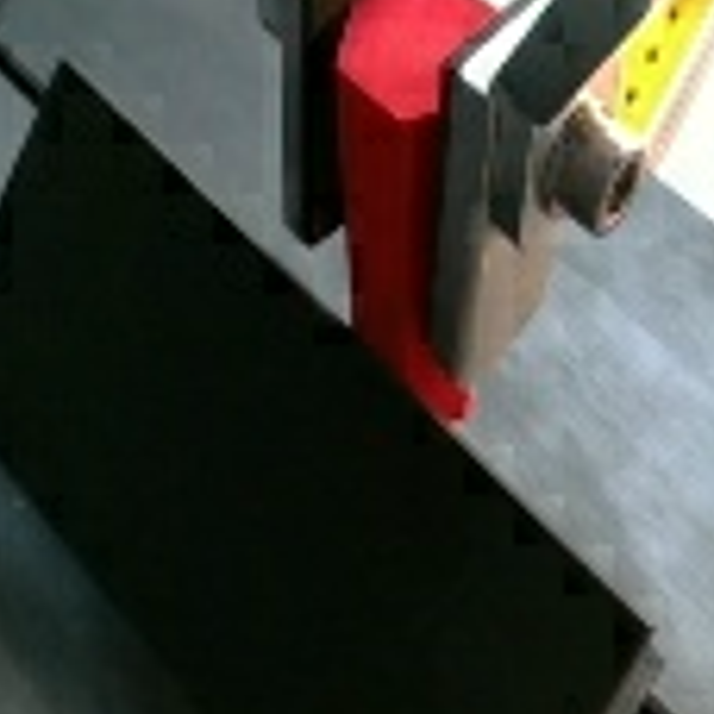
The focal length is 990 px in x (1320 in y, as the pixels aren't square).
* **the surface at x=266, y=548 camera range:** 5.7 inches
* **the surface at x=241, y=566 distance to camera:** 5.8 inches
* **the surface at x=685, y=598 observed depth:** 14.3 inches
* **nearer the camera, the surface at x=53, y=178 or the surface at x=310, y=378:** The surface at x=310, y=378
* **the surface at x=704, y=504 depth value:** 15.3 inches
* **the surface at x=654, y=191 depth:** 19.0 inches
